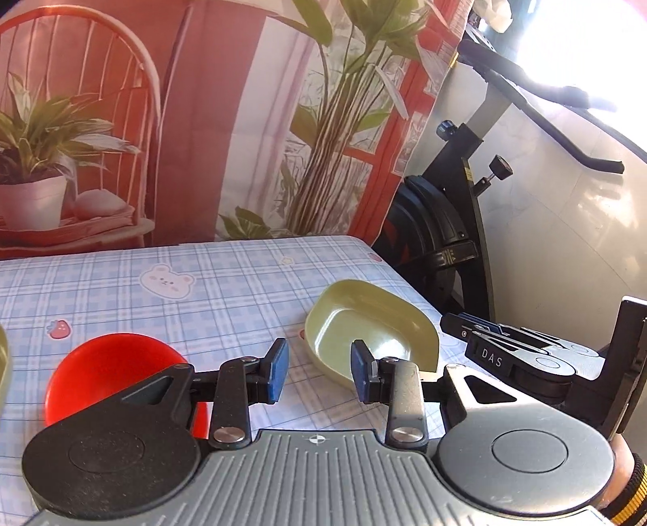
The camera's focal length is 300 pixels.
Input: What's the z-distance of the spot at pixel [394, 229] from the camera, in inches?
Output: 31.5 inches.
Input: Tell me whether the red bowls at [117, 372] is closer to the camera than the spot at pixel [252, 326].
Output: Yes.
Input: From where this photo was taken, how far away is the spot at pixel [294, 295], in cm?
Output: 36.2 centimeters.
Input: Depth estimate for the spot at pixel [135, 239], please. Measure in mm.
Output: 444 millimeters.
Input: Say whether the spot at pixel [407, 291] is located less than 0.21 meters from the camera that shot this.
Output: No.
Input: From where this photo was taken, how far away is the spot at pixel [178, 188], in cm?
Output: 43.5 centimeters.
